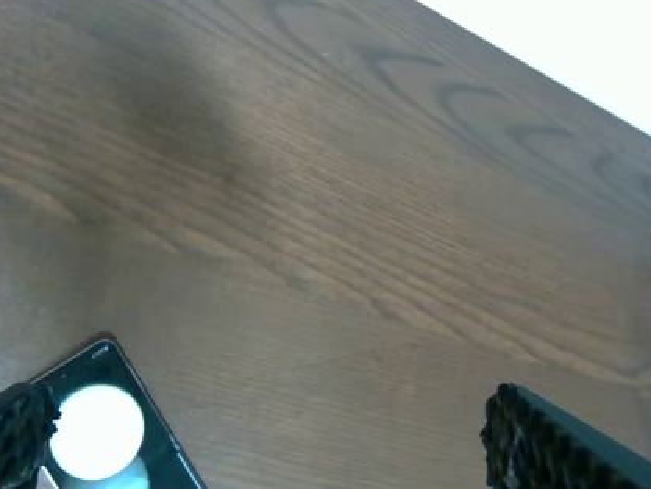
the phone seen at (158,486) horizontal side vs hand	left
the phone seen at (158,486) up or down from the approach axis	down
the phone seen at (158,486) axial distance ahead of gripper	14.9 cm
